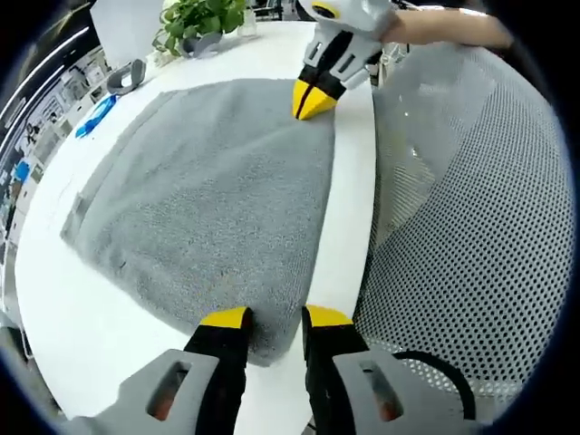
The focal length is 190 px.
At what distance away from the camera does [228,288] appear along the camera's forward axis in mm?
129

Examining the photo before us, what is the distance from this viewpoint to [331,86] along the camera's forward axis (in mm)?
160

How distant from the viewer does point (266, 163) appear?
175mm

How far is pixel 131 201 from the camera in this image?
16.6 centimetres

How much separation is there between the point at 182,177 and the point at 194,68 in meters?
0.434

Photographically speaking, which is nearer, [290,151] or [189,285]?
[189,285]

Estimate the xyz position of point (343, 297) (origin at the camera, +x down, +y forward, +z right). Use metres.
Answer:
(0.055, 0.124, 0.042)

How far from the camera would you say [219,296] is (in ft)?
0.413

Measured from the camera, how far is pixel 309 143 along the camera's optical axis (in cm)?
18.6

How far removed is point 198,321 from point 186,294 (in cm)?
2.3

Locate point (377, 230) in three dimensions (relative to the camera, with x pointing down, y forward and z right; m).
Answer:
(0.008, 0.146, 0.078)

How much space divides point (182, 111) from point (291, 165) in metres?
0.213

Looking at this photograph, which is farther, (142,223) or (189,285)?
(142,223)

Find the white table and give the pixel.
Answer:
(81, 317)

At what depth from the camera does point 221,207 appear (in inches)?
6.13

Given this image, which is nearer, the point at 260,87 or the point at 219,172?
the point at 219,172

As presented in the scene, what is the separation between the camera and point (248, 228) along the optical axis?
14.8 cm

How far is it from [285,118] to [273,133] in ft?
0.107
